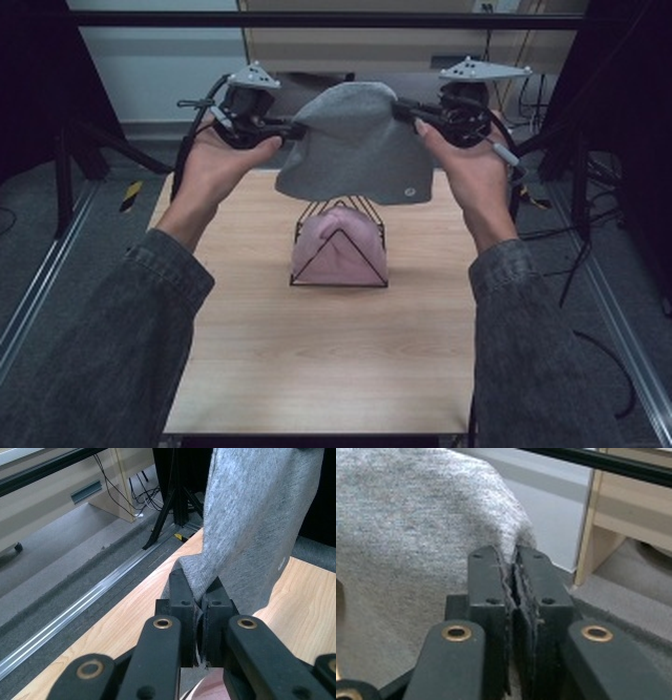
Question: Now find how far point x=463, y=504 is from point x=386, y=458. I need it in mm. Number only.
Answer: 39

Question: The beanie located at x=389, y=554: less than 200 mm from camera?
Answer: yes

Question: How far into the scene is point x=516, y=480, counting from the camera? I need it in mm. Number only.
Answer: 1543

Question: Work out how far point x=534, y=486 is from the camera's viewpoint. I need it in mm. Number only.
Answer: 1508

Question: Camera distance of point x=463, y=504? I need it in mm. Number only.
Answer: 119

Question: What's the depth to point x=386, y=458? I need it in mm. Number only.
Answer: 130

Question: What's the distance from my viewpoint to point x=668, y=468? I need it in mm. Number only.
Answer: 901

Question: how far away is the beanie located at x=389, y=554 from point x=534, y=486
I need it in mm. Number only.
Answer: 1438

